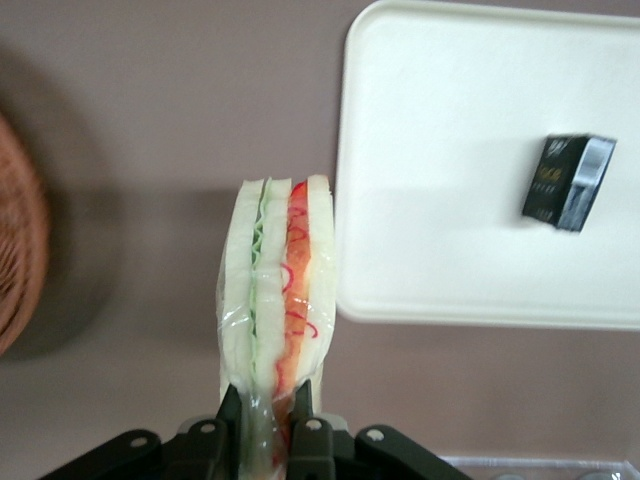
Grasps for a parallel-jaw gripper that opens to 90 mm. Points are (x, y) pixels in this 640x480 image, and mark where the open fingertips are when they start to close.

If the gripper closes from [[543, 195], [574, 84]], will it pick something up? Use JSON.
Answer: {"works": false, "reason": "finger_hits_object"}

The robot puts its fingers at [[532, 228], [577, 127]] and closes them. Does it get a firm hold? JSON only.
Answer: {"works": true}

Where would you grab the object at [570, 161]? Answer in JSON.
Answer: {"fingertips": [[544, 234], [570, 125]]}

